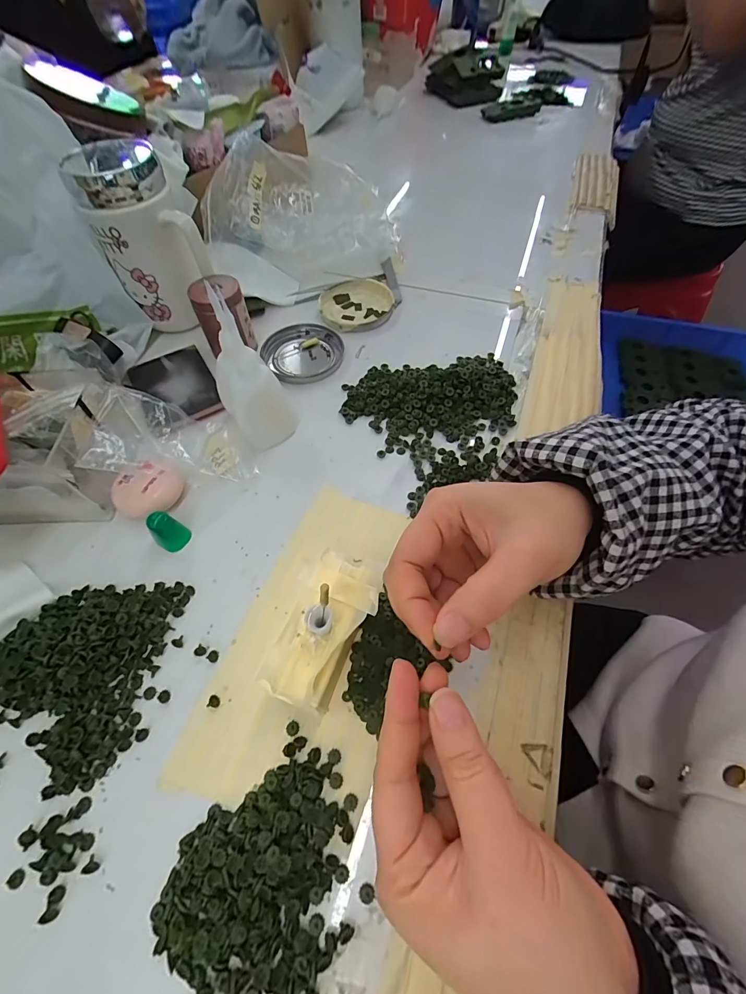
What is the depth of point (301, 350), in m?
0.391
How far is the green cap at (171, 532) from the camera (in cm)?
27.8
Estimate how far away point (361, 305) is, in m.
0.425
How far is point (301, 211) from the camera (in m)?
0.406
